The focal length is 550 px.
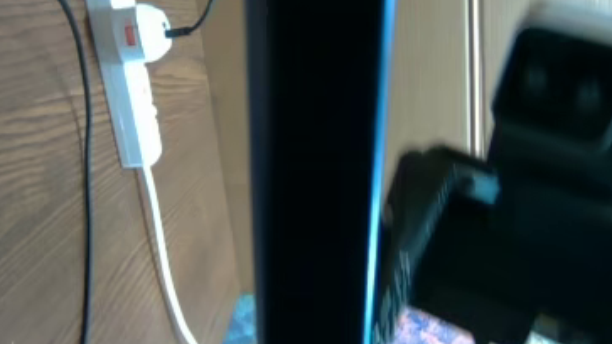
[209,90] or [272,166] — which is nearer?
[272,166]

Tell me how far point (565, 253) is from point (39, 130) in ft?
1.181

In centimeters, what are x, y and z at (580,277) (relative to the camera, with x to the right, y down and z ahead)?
(10.2, 3.9, 20.0)

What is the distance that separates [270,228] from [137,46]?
48.3 centimetres

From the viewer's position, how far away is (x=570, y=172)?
0.661 ft

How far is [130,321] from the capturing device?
0.527 meters

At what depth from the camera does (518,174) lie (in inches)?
8.17

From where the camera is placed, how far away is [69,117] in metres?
0.450

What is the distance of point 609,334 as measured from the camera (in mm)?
195

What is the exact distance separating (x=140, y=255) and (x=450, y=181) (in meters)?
0.433

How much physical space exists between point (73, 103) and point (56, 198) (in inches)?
3.36

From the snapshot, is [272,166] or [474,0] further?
[474,0]

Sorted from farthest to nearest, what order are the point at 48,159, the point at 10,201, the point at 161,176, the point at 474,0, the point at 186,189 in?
the point at 474,0 → the point at 186,189 → the point at 161,176 → the point at 48,159 → the point at 10,201

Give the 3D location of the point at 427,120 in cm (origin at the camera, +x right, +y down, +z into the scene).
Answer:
(20.4, -8.6, 92.1)

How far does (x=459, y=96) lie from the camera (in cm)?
90.6

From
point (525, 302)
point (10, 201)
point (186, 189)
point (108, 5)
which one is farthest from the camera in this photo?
point (186, 189)

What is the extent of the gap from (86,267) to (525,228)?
36.4 cm

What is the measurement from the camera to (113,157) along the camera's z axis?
523 millimetres

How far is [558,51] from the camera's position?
7.34 inches

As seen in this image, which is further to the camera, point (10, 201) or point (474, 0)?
point (474, 0)

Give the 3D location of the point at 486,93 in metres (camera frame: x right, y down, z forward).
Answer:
(0.297, -0.129, 0.899)

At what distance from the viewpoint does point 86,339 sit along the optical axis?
44.0 cm

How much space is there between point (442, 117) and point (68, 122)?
24.94 inches
